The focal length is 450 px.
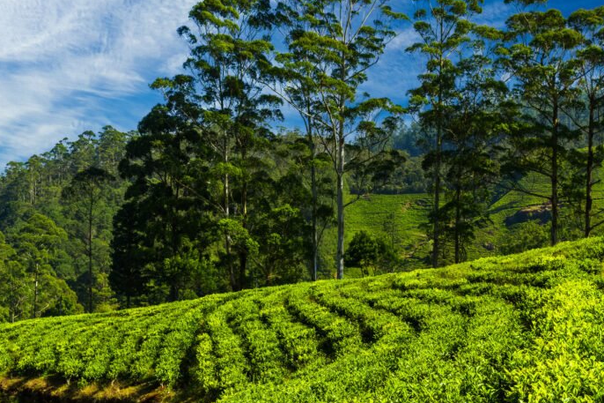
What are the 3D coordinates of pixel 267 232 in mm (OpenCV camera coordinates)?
(-2640, 2285, 33231)

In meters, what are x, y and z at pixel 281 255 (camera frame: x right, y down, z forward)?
(-1.60, 4.02, 33.48)

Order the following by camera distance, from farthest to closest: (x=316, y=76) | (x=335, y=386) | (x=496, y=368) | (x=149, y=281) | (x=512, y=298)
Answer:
(x=149, y=281), (x=316, y=76), (x=512, y=298), (x=335, y=386), (x=496, y=368)

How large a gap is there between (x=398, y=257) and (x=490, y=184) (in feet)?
35.5

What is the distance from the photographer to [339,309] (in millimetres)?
15949

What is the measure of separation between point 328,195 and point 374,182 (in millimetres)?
3892

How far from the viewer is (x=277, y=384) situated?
1076 centimetres

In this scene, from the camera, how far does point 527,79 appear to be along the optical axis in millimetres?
32015

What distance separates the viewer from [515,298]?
42.6 feet

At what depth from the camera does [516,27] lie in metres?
33.7

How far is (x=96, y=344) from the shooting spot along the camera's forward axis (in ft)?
59.2

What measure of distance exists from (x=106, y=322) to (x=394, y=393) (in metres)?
18.5

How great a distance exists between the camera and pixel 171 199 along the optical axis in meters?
38.3

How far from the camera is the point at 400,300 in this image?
15496 millimetres

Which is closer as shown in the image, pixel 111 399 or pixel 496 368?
pixel 496 368

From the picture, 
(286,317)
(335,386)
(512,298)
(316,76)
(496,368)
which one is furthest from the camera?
(316,76)

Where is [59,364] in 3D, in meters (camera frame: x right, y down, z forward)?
(-9.40, 6.29, 17.05)

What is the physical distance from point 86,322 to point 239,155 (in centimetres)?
1900

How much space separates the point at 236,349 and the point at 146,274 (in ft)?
113

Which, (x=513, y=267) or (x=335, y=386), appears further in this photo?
(x=513, y=267)

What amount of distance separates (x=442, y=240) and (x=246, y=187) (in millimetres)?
16366

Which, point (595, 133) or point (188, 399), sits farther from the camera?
point (595, 133)

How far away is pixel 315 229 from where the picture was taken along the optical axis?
113 ft
